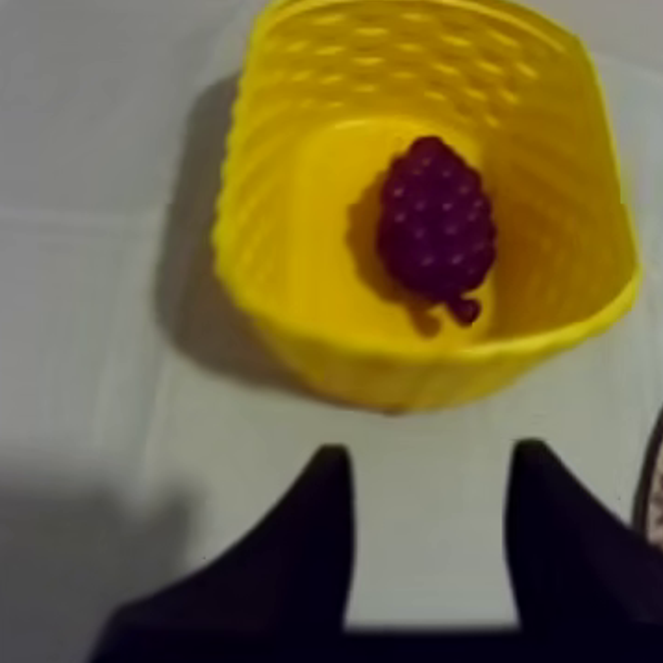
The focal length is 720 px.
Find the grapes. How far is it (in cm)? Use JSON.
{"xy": [436, 219], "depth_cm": 40.0}
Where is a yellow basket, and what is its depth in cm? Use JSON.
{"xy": [345, 365], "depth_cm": 30.6}
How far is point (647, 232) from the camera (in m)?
0.483
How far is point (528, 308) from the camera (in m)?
0.404
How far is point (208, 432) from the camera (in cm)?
36.9
